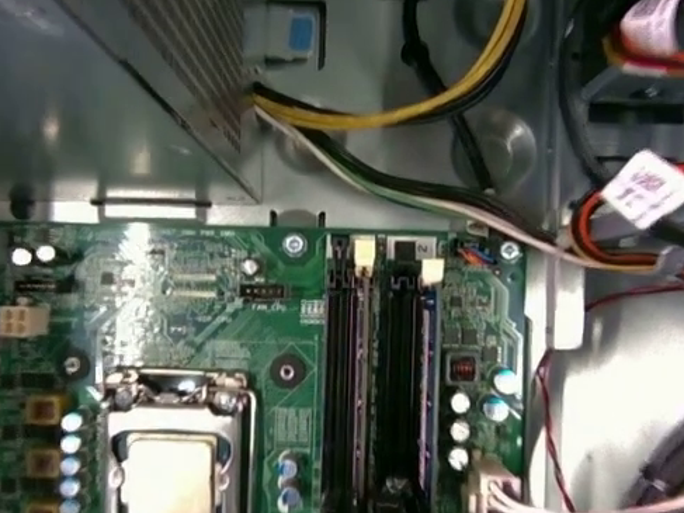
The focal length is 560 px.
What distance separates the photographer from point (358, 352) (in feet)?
0.595

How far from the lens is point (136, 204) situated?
0.646ft

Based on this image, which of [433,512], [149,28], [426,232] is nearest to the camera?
[149,28]

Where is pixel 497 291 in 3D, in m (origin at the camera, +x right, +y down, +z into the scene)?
(0.053, 0.012, 0.190)

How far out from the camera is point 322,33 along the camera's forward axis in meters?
0.208

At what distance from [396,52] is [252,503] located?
0.167 m

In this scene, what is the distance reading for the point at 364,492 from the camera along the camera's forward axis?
0.175 metres

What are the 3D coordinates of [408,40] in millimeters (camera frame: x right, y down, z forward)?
(24, -78, 206)

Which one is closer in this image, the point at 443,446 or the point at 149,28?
the point at 149,28

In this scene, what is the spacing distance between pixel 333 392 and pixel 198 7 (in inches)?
4.56

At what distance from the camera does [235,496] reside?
182mm

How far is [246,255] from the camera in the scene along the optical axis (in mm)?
192

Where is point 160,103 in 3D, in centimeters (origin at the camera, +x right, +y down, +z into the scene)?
(-3.1, -2.6, 9.6)

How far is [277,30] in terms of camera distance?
0.208 metres

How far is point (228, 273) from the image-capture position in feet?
0.629

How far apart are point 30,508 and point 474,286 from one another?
0.169 m

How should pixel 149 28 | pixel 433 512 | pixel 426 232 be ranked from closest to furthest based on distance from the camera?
pixel 149 28 < pixel 433 512 < pixel 426 232

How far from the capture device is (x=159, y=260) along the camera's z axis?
7.57 inches

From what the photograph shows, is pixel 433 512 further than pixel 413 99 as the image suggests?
No

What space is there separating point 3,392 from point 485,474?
166 millimetres

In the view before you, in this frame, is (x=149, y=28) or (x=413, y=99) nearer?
(x=149, y=28)

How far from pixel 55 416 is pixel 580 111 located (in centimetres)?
20.9

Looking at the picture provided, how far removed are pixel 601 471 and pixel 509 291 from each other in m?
0.079
